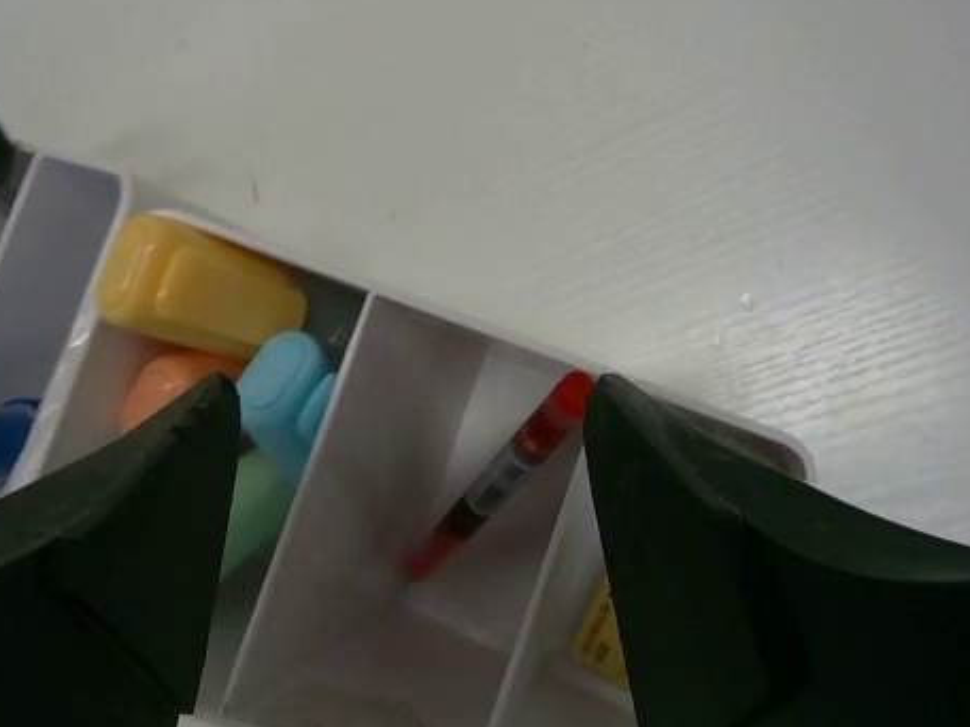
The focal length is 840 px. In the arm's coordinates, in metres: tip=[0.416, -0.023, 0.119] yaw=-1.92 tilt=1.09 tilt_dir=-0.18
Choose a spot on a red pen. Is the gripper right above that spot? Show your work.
Red pen: pixel (562, 413)
Spot straight below the gripper: (536, 423)
Error right in the picture ≈ 0.019 m
Error up in the picture ≈ 0.000 m
Picture right, in the arm's axes = (cos(yaw), sin(yaw)) = (cos(-1.92), sin(-1.92)) = (-0.342, -0.940)
Picture up, in the arm's axes = (-sin(yaw), cos(yaw)) = (0.940, -0.342)
Move = error right × picture right + error up × picture up = 0.019 × (-0.342, -0.940) + 0.000 × (0.940, -0.342) = (-0.006, -0.018) m
Goal = tip + move = (0.416, -0.023) + (-0.006, -0.018) = (0.410, -0.041) m
Length of the move = √((-0.006)² + (-0.018)²) = 0.019 m
Lined up (within 0.02 m)? 0.019 < 0.02, so yes
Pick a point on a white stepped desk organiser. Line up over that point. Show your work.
White stepped desk organiser: pixel (339, 653)
Spot straight below the gripper: (536, 423)
Error right in the picture ≈ -0.044 m
Error up in the picture ≈ -0.060 m
Picture right, in the arm's axes = (cos(yaw), sin(yaw)) = (cos(-1.92), sin(-1.92)) = (-0.342, -0.940)
Picture up, in the arm's axes = (-sin(yaw), cos(yaw)) = (0.940, -0.342)
Move = error right × picture right + error up × picture up = -0.044 × (-0.342, -0.940) + (-0.060) × (0.940, -0.342) = (-0.041, 0.062) m
Goal = tip + move = (0.416, -0.023) + (-0.041, 0.062) = (0.375, 0.039) m
Length of the move = √((-0.041)² + 0.062²) = 0.074 m
Lined up to begin with (within 0.02 m)? 0.074 ≥ 0.02, so no
